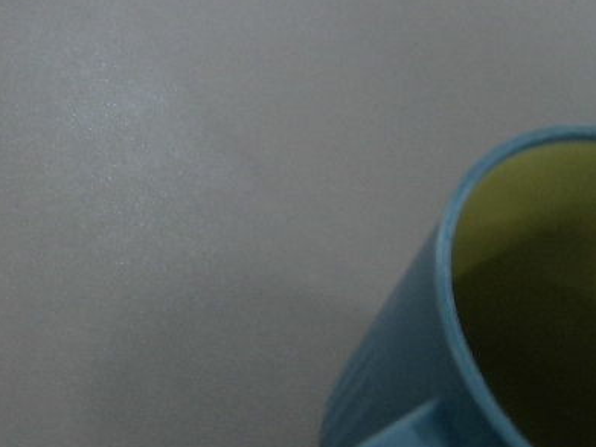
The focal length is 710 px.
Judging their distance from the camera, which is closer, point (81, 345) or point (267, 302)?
point (81, 345)

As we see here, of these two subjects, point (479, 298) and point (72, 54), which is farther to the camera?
point (72, 54)

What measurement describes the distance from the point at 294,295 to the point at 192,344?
3.6 cm

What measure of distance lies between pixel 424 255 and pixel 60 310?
0.378ft

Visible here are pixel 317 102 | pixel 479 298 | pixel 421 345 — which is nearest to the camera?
pixel 421 345

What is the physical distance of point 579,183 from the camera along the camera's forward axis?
0.161 metres

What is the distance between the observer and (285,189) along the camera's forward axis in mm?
245

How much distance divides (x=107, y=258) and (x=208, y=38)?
0.107 metres

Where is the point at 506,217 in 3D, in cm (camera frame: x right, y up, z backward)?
(4.8, 0.2, -16.7)

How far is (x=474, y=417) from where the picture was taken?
11.5 cm

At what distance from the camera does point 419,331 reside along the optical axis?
0.132 m

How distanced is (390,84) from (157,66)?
0.304 feet

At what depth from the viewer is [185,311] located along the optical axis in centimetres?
21.2

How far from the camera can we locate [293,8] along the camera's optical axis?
0.297 meters

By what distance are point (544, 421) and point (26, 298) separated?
15.1 cm

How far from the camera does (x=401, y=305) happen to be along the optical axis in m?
0.145

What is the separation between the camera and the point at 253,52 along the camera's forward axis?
0.278 metres

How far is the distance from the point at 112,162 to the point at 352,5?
0.441 ft

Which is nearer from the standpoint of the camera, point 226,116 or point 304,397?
point 304,397

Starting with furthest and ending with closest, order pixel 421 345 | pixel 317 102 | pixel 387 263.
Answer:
pixel 317 102 → pixel 387 263 → pixel 421 345

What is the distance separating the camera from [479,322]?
0.658 feet

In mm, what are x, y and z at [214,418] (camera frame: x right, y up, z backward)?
(-23, -54, -197)

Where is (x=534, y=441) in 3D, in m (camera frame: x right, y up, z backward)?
(0.065, -0.061, -0.206)
